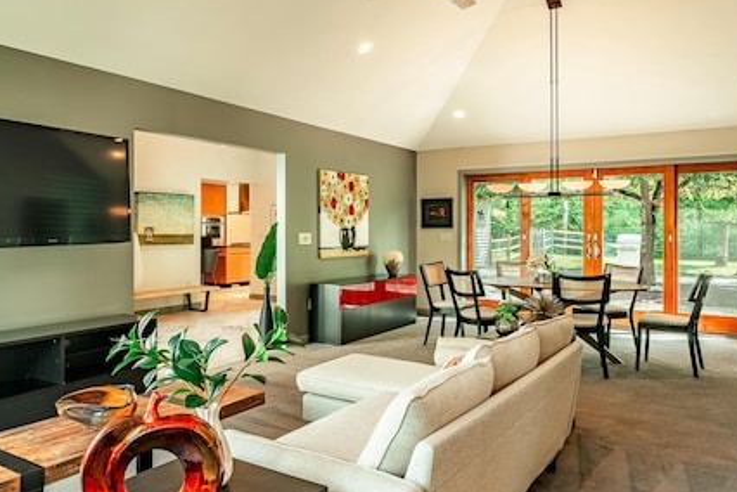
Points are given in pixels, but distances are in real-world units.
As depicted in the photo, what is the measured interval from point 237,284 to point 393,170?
4393 mm

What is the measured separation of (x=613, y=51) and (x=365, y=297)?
3818 mm

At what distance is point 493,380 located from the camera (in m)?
2.52

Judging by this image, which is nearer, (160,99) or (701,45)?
(160,99)

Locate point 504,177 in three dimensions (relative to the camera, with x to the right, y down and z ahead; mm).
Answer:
(1967, -1000, 8796)

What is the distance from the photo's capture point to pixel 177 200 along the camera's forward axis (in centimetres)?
893

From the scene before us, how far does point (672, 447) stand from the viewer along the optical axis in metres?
3.72

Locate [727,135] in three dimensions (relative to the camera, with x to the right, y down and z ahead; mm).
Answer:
(4244, -1307, 7254)

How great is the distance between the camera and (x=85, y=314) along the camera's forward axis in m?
4.44

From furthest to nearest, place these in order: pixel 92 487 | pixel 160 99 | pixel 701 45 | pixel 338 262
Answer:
pixel 338 262, pixel 701 45, pixel 160 99, pixel 92 487

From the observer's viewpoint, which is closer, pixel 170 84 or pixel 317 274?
pixel 170 84

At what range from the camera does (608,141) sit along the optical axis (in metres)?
7.95

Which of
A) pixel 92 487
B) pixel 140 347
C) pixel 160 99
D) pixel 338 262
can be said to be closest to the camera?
pixel 92 487

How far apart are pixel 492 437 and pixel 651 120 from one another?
6.41 metres

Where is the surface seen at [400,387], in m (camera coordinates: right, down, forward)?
(0.18, 0.80, 3.43)

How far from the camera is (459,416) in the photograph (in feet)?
7.04

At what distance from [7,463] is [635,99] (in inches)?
279

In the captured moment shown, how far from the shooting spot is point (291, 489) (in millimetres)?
1707

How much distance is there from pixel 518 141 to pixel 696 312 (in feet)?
12.1

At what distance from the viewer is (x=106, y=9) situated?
3.94 meters

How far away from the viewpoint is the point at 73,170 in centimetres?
407

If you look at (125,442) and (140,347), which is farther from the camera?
(140,347)

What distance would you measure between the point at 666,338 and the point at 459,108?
3.79 metres
